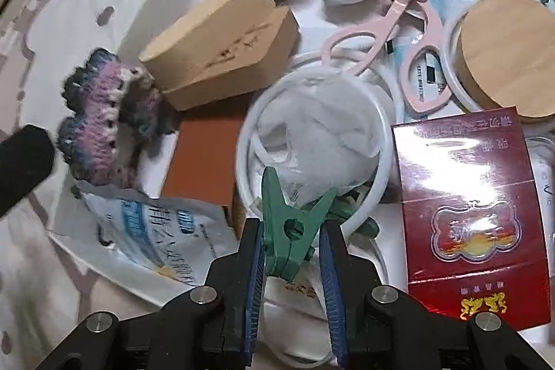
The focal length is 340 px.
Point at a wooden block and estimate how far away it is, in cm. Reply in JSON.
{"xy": [253, 62], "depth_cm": 15.9}
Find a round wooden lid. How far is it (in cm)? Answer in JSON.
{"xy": [518, 52], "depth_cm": 13.1}
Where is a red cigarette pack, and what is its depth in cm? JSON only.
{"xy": [472, 220], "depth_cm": 11.0}
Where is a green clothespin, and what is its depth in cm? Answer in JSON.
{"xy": [290, 230], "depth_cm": 12.2}
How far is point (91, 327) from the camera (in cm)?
6.1
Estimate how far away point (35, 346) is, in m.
0.171
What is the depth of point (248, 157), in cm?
16.9
